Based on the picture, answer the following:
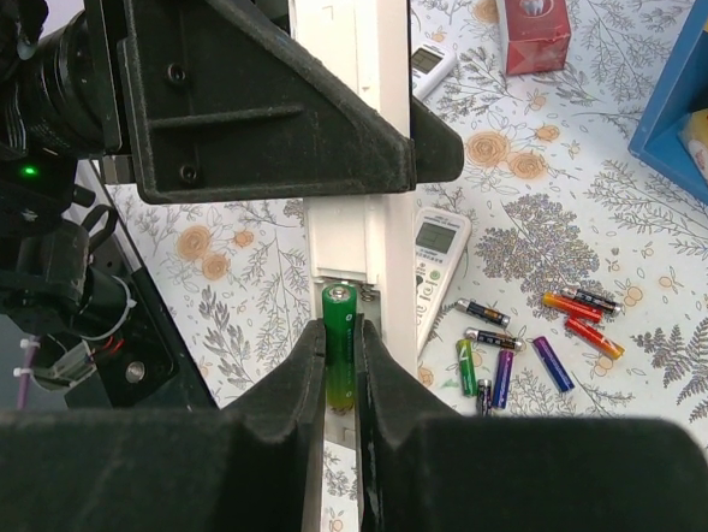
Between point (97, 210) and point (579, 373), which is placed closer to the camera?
point (579, 373)

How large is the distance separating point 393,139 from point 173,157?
0.233 ft

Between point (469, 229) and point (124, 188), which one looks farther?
point (124, 188)

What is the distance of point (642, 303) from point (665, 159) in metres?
0.124

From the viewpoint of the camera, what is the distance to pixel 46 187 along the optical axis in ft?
0.755

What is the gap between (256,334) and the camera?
0.424 m

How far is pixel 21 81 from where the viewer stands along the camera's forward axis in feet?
0.651

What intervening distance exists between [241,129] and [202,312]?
1.106ft

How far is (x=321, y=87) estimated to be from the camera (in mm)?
122

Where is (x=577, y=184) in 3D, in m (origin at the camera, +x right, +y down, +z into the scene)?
(0.192, -0.070, 0.408)

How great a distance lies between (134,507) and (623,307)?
15.60 inches

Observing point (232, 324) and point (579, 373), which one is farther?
point (232, 324)

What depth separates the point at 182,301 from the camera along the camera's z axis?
45.7cm

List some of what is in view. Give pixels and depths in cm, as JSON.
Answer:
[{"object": "white remote", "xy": [346, 236], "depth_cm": 13.7}, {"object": "loose batteries", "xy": [491, 338], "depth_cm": 36.6}]

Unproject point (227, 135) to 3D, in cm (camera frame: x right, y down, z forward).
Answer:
(-3.8, -3.9, 14.3)

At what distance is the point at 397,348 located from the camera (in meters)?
0.145

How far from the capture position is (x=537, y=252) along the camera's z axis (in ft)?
1.289

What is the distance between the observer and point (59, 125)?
0.197 m
